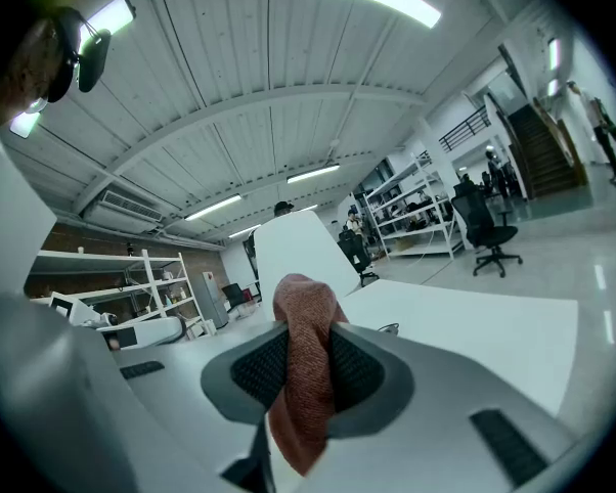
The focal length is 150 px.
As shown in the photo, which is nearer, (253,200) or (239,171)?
(239,171)

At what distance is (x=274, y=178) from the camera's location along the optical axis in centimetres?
332.6

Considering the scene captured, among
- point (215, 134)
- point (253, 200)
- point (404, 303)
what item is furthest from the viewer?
point (253, 200)

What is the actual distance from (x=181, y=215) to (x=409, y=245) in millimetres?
5598

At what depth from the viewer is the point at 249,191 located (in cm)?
325.4

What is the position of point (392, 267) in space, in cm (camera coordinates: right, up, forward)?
(195.6, -48.7, 331.3)

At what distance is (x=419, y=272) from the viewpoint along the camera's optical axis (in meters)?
2.396

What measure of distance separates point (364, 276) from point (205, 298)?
3.929 m

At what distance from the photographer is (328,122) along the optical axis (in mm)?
2237

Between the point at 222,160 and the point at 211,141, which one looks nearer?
the point at 211,141

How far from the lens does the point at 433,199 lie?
7.153 feet

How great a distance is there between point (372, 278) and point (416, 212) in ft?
5.368

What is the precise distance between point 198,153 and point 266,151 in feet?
3.808

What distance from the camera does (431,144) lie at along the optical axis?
214.3cm

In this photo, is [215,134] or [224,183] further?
[224,183]

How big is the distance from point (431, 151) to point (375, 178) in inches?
134.84

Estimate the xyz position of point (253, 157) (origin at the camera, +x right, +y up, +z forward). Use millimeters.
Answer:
(-986, 1611, 2482)

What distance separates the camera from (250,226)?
491.6cm

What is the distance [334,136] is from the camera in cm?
266.9

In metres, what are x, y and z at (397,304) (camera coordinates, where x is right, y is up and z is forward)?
(0.334, -0.216, 0.512)

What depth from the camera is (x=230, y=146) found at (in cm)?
202.6

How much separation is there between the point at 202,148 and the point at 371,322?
2.782 m

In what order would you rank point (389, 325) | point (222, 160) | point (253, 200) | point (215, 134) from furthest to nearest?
1. point (253, 200)
2. point (222, 160)
3. point (215, 134)
4. point (389, 325)
